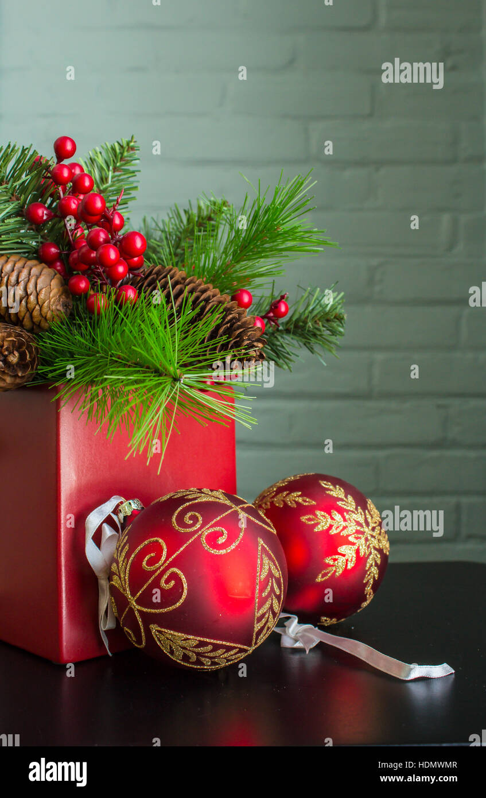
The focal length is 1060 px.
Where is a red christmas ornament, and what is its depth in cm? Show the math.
Position in the image: (198, 579)
Edge pixels: (164, 659), (233, 496)
Span in pixels = sqrt((233 - 164)**2 + (659 - 496)**2) = 177 px
True span ~ 7.9 cm
Depth = focal length * true span / span in pixels = 1060 * 7.9 / 177 = 47.3 cm
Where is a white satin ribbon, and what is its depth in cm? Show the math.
Position in the image: (355, 649)
Edge pixels: (275, 626), (453, 673)
Span in pixels = sqrt((453 - 275)**2 + (673 - 626)**2) = 184 px
True span ~ 9.0 cm
Depth = focal length * true span / span in pixels = 1060 * 9.0 / 184 = 51.8 cm
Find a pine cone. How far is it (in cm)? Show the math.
Position in the image: (206, 301)
Edge pixels: (147, 269), (263, 345)
Span in pixels = sqrt((263 - 147)**2 + (345 - 269)**2) = 139 px
True span ~ 6.6 cm
Depth = focal length * true span / span in pixels = 1060 * 6.6 / 139 = 50.3 cm
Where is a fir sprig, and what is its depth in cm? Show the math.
Position in the image: (139, 370)
Edge pixels: (40, 347), (247, 407)
Span in pixels = sqrt((247 - 40)**2 + (407 - 347)**2) = 216 px
True span ~ 10.0 cm
Depth = focal length * true span / span in pixels = 1060 * 10.0 / 216 = 49.1 cm
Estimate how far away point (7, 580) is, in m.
0.539
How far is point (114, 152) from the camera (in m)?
0.581
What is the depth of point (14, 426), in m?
0.530
